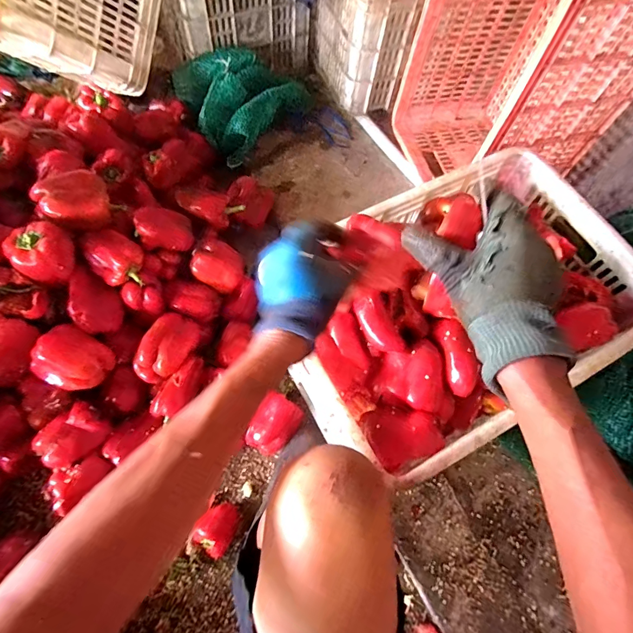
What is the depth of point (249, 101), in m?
0.953
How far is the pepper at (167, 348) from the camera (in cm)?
73.1
